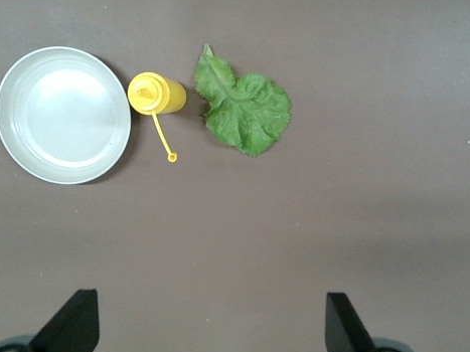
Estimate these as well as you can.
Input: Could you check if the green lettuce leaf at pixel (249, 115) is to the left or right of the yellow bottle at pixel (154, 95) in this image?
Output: Right.
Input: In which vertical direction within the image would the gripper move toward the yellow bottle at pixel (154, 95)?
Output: Up.
